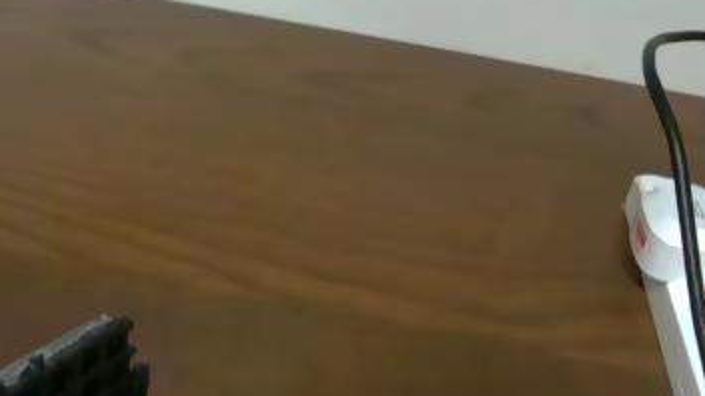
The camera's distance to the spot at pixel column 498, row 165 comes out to 441 mm.
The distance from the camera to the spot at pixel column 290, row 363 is 304 mm.
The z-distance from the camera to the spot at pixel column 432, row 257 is 364 mm.
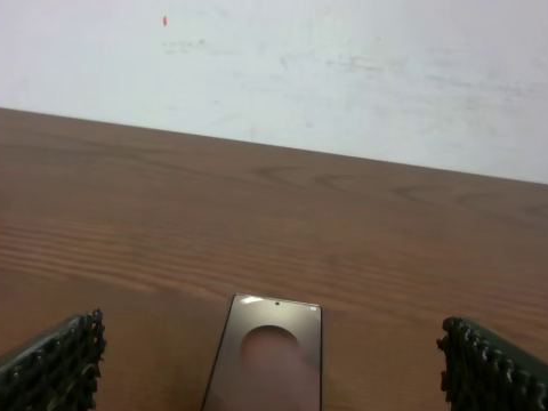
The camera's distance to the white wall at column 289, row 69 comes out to 548 mm.
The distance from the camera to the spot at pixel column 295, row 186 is 503 mm.
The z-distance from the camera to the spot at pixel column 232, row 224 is 414 mm.
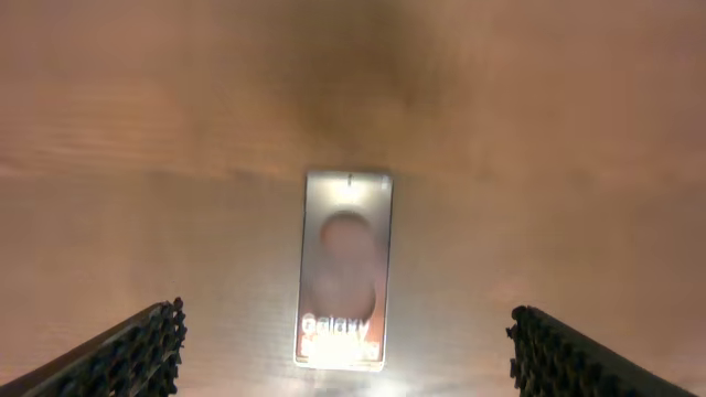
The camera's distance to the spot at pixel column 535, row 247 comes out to 322 mm.
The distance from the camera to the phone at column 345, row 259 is 313 mm.
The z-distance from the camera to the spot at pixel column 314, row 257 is 312 mm.
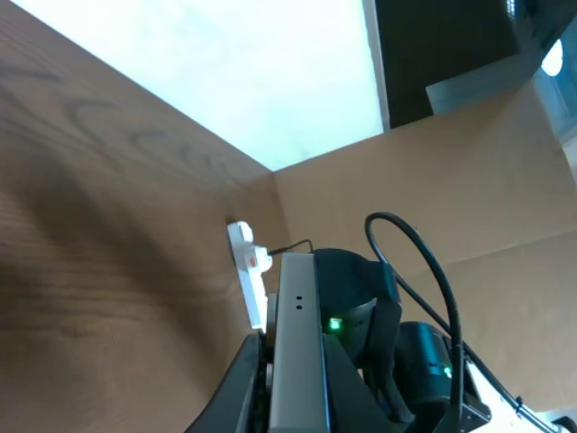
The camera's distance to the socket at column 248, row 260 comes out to 760 mm.
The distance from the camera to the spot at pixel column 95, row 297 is 407 mm.
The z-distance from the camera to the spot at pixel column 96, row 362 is 383 mm.
